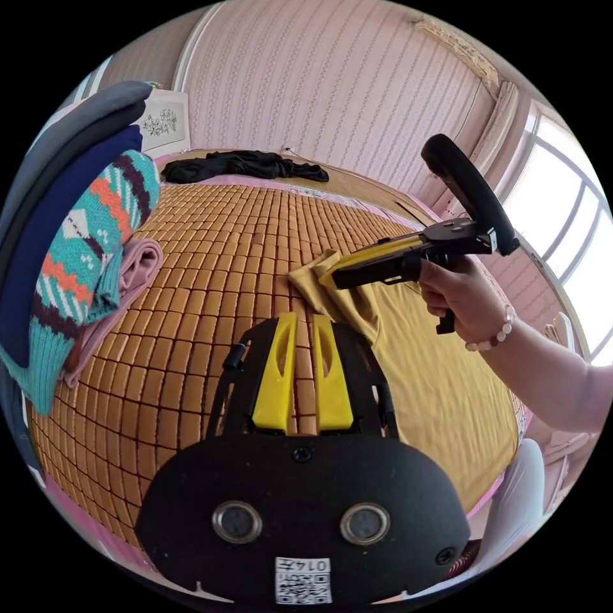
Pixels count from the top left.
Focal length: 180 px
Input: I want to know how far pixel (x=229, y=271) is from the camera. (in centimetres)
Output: 27.5cm
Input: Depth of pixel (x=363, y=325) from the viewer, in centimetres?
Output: 27.0cm
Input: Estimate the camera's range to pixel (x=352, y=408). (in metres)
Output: 0.063m
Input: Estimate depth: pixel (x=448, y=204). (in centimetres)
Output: 137.6cm
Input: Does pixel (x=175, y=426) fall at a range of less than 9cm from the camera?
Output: no
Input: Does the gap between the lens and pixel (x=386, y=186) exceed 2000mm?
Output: no
